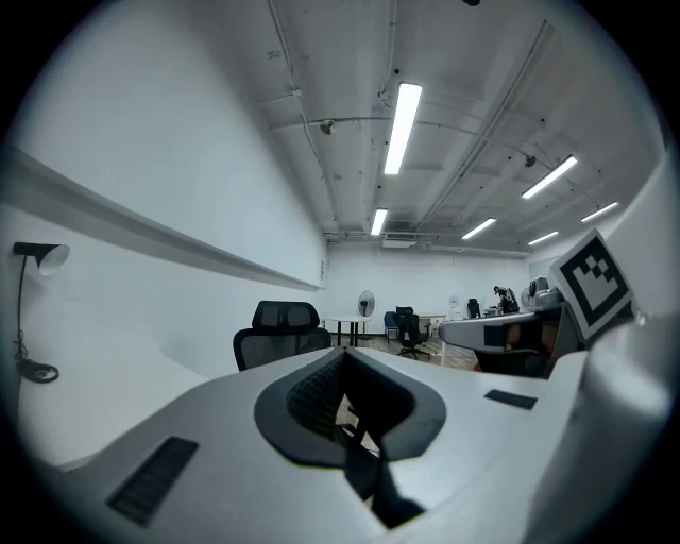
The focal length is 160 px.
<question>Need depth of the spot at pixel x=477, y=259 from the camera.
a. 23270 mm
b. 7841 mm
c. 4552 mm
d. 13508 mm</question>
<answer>c</answer>
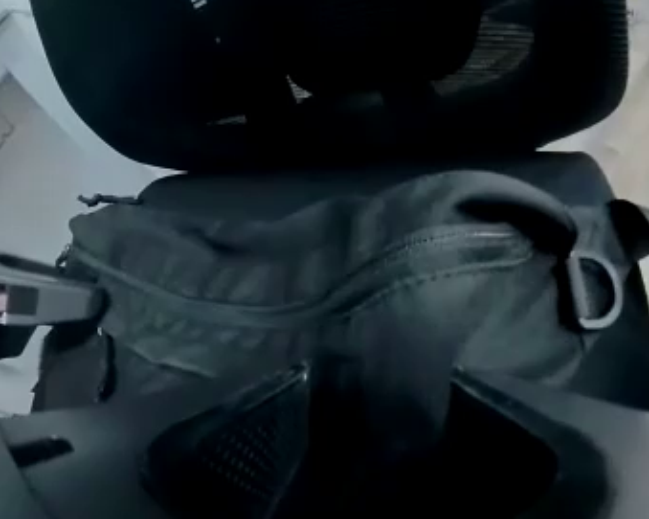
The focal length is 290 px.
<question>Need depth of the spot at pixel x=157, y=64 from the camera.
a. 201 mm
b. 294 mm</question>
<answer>a</answer>
